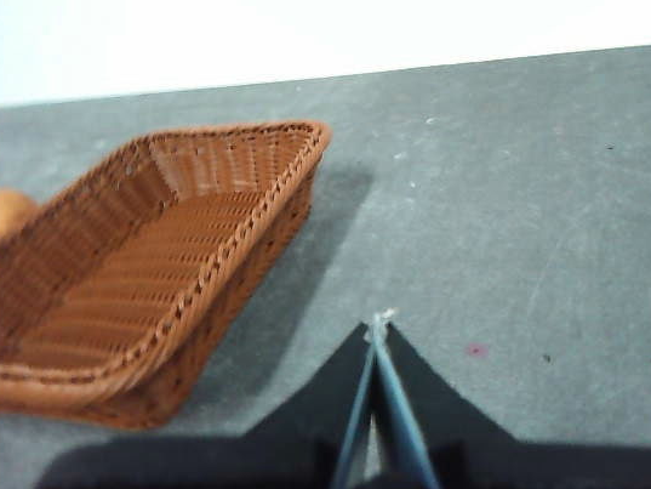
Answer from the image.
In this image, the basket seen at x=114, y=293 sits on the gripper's left.
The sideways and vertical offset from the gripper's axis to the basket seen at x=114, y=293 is 7 in to the left and 4 in down.
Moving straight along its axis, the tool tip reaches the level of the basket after 9 in.
